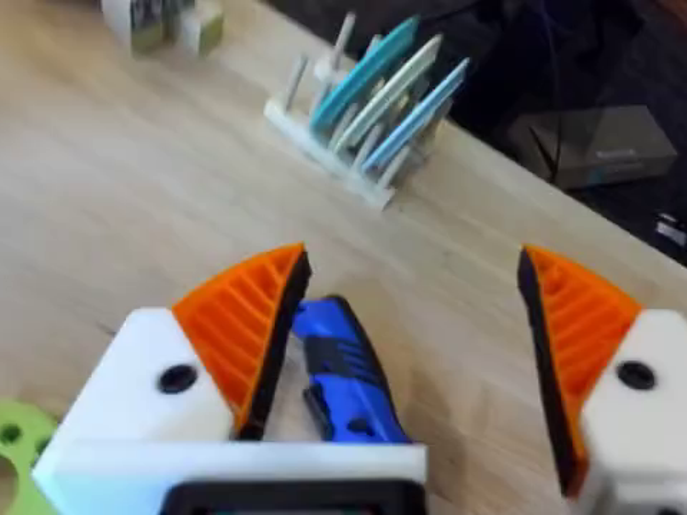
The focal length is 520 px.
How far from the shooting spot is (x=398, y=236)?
0.43 meters

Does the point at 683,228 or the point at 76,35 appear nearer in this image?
the point at 76,35

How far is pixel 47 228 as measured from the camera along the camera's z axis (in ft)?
1.18

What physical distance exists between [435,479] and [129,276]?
247 mm

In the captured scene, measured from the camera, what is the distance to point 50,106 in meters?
0.40

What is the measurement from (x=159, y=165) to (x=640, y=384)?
366 mm

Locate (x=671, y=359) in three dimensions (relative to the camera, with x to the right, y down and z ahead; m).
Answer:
(0.074, 0.023, 0.112)

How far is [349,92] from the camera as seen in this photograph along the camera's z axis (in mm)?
365

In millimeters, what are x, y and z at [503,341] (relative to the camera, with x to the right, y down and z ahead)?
(131, 69, 420)

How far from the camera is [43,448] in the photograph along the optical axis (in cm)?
29.8

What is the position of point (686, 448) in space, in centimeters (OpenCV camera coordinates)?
(6.6, 3.7, 9.5)

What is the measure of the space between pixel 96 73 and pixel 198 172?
0.11 meters

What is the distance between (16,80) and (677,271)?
0.61 m

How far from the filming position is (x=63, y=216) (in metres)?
0.37

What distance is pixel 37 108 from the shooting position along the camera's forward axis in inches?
15.47

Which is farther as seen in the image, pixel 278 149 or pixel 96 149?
pixel 278 149

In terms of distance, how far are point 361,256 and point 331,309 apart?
0.248ft

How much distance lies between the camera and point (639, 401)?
105mm

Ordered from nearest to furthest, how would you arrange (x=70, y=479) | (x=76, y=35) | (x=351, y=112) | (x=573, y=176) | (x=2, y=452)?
(x=70, y=479), (x=2, y=452), (x=351, y=112), (x=76, y=35), (x=573, y=176)

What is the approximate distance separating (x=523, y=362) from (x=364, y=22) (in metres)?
1.75

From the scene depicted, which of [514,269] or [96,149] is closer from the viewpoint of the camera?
[96,149]

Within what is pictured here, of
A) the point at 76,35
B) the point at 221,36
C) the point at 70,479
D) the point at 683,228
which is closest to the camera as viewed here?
the point at 70,479

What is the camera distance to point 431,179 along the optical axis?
47.2 cm
